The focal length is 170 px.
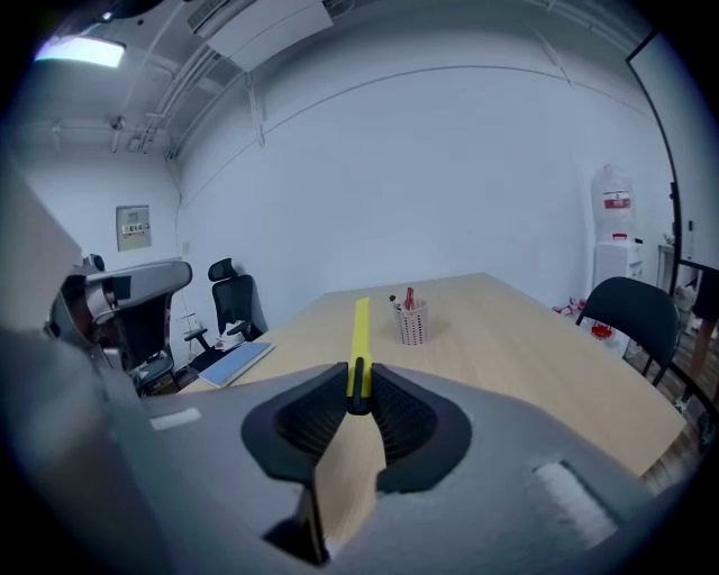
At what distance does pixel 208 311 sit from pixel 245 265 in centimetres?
105.7

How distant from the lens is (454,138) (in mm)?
687

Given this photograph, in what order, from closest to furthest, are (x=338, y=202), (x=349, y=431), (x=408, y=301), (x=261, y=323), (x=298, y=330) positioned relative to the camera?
(x=349, y=431), (x=408, y=301), (x=298, y=330), (x=338, y=202), (x=261, y=323)

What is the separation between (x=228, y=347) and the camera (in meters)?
1.07

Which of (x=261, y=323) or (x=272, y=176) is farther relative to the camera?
(x=261, y=323)

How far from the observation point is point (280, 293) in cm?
125.6

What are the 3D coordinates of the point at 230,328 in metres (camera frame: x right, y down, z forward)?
(-1.115, 0.393, 1.217)

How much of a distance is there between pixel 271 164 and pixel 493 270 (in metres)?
1.62

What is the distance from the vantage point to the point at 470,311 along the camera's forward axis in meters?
0.47

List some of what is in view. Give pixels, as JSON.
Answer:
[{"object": "yellow utility knife", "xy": [360, 332]}]

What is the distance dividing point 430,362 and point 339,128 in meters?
1.26

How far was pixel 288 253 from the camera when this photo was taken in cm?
114.2

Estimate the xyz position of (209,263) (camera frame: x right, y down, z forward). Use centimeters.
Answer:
(-162.4, -20.6, 145.4)

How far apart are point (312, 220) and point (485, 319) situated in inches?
40.84

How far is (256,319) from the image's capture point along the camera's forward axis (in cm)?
142.0

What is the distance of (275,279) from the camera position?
1.23 metres

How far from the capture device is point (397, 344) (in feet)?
1.33

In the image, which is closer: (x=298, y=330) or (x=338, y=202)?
(x=298, y=330)
